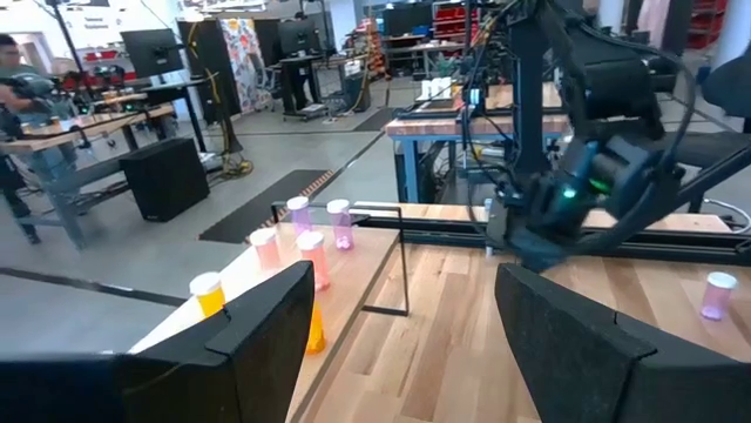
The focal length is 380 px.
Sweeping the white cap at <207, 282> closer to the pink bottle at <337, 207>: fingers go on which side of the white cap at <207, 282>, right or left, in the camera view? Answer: left
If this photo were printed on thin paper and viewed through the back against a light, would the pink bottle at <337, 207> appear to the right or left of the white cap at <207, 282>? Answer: left
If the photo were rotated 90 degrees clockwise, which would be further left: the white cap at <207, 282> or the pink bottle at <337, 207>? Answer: the white cap
